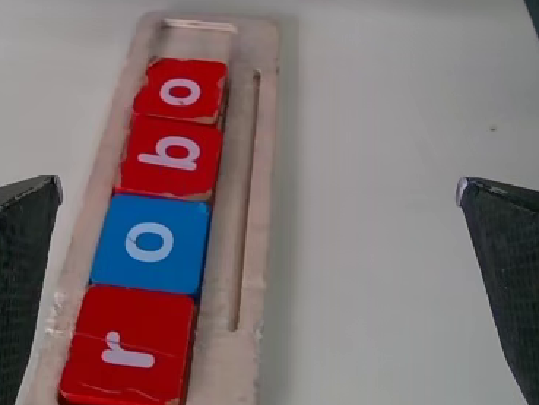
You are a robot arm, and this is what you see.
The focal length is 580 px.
Would tapping the blue block at column 152, row 243 from the right move it closer to the middle of the image?

no

Cutting the print down the middle and keeping only the right piece, would you still have most of the blue block at column 152, row 243?

no

